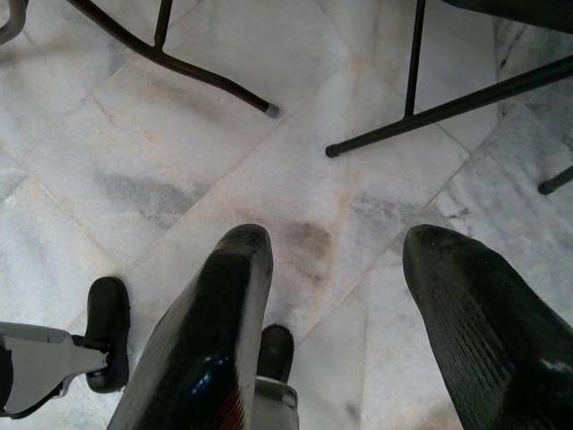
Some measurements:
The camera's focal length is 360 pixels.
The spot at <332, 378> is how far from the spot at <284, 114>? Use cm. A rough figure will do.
50 cm

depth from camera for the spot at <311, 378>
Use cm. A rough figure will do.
63 cm

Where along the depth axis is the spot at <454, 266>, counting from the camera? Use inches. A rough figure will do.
3 in

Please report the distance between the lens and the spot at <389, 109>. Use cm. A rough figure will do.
72 cm

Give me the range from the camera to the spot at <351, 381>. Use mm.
630 mm

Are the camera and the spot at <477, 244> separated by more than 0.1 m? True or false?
false

